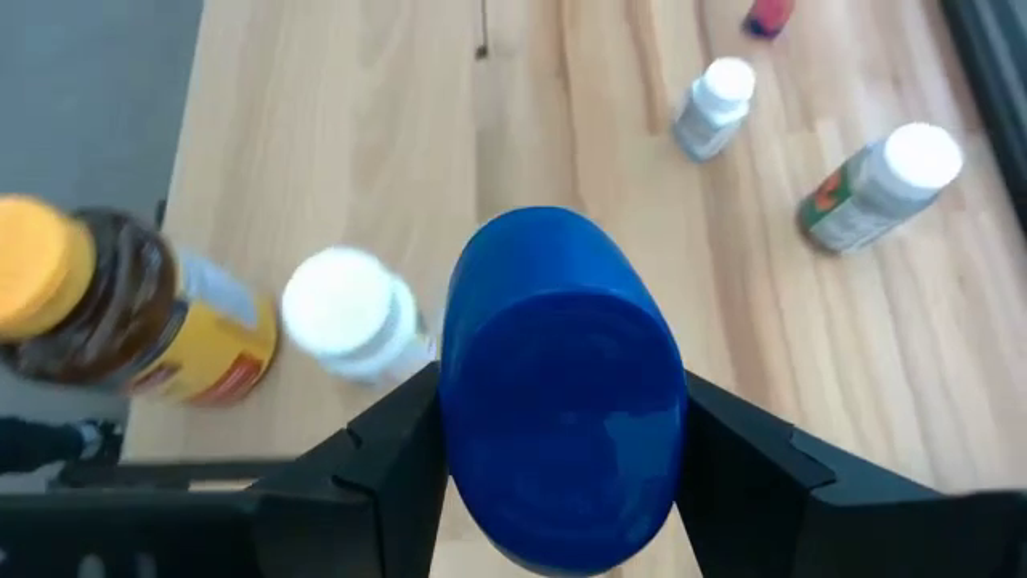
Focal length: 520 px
Horizontally in the image, the yellow cap seen at (48,249) is, relative to the blue bottle seen at (562,387), to the left.
the way the white-capped bottle seen at (714,111) has to move sideways to be horizontally centred in the shot: left.
toward the blue bottle seen at (562,387), the camera-relative depth direction for the yellow cap seen at (48,249): closer
Compared with the white-capped bottle seen at (714,111), the blue bottle seen at (562,387) is, in distance from the camera, closer.
Considering only the image's vertical axis, the way the white-capped bottle seen at (714,111) lies from the yellow cap seen at (48,249) is up.
the on-screen vertical direction for getting the blue bottle seen at (562,387) to the yellow cap seen at (48,249) is up
